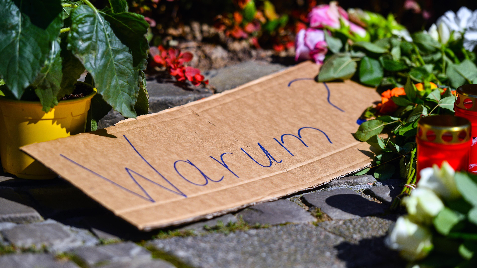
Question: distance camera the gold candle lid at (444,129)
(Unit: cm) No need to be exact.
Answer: about 62 cm

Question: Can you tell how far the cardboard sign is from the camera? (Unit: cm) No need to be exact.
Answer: about 77 cm

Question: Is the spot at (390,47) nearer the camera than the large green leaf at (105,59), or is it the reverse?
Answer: the large green leaf at (105,59)

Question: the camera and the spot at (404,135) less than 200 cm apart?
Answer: yes

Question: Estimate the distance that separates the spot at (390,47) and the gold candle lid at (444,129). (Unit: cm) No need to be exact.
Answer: about 45 cm

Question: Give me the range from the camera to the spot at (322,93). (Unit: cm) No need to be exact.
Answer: about 97 cm

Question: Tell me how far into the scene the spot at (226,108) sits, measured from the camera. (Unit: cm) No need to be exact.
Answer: about 88 cm

